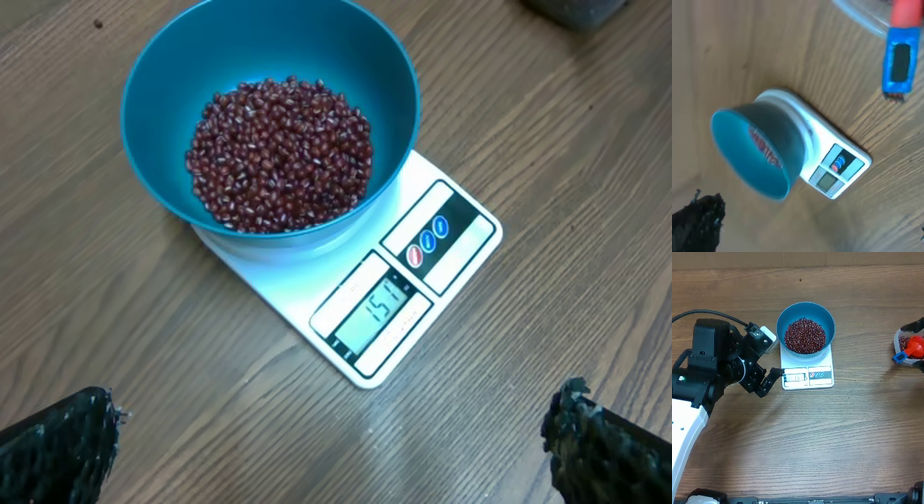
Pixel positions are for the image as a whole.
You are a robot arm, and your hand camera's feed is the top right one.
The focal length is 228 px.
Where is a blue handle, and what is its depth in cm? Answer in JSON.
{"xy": [900, 66], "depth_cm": 16.0}
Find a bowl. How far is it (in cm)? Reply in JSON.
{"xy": [757, 157], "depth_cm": 43.2}
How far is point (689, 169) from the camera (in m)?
0.873
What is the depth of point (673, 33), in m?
0.439
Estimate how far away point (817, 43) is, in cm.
30.0
